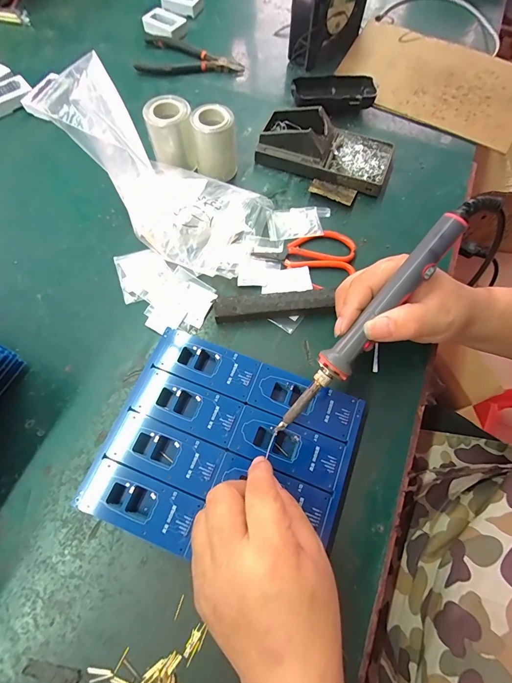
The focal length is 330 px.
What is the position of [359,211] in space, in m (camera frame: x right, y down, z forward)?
(0.123, -0.154, 0.390)

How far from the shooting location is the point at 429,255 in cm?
22.6

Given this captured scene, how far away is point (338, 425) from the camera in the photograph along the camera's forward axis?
0.28m

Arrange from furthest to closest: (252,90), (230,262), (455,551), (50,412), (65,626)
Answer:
(252,90) > (230,262) > (50,412) > (455,551) > (65,626)

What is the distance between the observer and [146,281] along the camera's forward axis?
338 millimetres

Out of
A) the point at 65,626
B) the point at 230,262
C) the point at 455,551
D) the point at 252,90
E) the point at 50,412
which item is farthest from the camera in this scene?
the point at 252,90

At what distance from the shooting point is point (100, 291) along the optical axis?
1.121ft

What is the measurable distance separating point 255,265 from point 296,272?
0.05 m

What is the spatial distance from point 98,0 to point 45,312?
1.994 feet

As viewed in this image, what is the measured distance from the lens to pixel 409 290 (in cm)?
23.2

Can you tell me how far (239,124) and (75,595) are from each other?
1.748 feet

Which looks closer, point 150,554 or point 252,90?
point 150,554

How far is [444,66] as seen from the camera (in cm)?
46.7

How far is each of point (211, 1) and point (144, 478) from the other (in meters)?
0.75

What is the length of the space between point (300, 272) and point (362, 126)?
26.1cm

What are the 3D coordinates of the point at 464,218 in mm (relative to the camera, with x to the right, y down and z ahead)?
(140, -83, 220)

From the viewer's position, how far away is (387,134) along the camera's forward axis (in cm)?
43.3

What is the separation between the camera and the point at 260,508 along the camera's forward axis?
19.9 cm

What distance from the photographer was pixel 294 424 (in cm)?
28.1

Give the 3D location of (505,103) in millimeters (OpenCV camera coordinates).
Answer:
(340, -324, 446)

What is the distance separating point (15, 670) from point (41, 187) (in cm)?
46.5

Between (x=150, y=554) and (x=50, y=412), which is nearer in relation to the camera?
(x=150, y=554)
